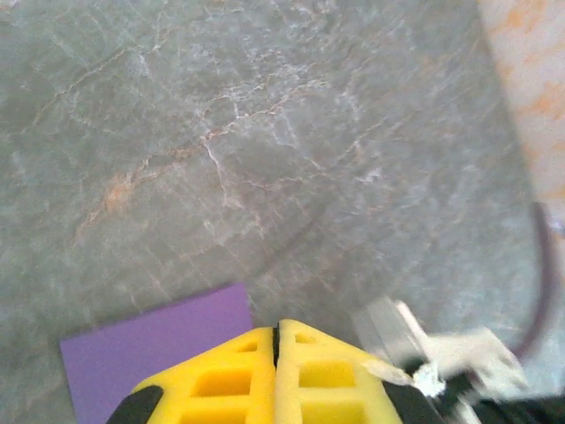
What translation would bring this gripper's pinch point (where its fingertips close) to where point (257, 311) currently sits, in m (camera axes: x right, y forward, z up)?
(-0.014, 0.121, -0.026)

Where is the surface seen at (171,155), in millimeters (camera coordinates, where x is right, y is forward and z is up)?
(-62, 200, 33)

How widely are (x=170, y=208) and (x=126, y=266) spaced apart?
0.039 m

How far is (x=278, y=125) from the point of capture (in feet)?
0.821

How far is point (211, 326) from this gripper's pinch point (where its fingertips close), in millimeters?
114

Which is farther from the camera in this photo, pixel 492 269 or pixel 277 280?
pixel 492 269

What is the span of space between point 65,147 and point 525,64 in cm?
63.5

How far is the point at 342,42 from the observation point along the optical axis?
30.9 cm

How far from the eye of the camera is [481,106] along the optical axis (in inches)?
18.01

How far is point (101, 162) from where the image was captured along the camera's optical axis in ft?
0.584

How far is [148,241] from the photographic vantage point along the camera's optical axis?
185 mm

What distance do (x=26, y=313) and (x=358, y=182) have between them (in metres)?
0.235

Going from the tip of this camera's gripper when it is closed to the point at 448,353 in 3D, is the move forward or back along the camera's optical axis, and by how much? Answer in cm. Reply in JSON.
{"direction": "forward", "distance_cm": 5.0}

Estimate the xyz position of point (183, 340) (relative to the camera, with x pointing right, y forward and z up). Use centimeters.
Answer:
(-5.1, 18.6, -6.9)

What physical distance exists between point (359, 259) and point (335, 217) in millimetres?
40

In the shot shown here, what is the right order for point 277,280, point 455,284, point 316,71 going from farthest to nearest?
point 455,284, point 316,71, point 277,280

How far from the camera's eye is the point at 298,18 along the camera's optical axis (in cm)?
28.2

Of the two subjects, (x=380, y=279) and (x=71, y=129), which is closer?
(x=71, y=129)

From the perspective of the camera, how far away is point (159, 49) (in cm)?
20.7

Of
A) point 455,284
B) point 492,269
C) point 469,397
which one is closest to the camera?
point 469,397

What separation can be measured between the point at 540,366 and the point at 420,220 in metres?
0.281

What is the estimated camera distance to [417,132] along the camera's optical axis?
354 mm

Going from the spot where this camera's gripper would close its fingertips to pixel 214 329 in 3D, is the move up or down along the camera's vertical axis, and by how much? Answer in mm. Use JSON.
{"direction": "down", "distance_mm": 32}

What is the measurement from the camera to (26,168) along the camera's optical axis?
159mm

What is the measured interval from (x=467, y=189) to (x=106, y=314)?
385mm

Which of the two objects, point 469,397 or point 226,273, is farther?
point 226,273

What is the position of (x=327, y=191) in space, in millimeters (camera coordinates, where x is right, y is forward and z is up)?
(38, 267, 17)
